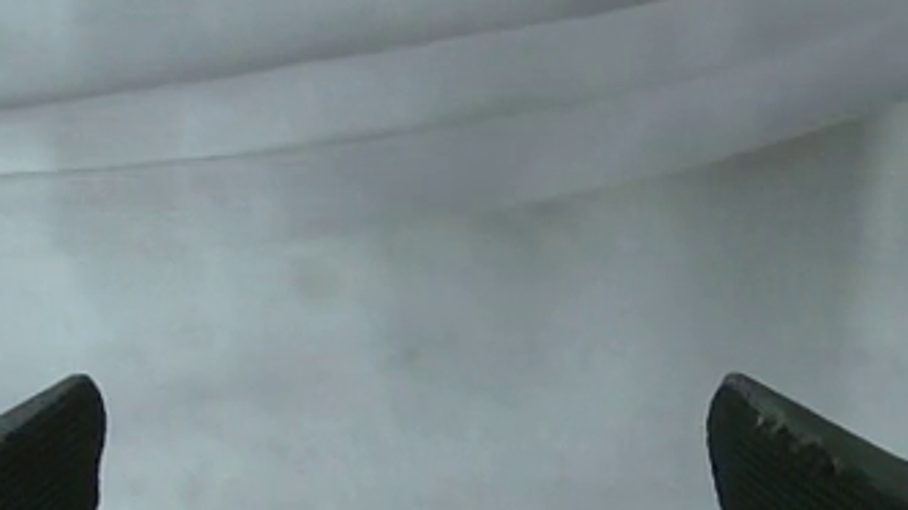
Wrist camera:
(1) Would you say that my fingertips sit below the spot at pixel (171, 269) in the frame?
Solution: yes
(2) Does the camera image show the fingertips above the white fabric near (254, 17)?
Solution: no
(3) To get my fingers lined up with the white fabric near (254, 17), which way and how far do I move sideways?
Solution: left: 0.031 metres
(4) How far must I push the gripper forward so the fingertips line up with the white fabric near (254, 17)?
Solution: 0.090 metres
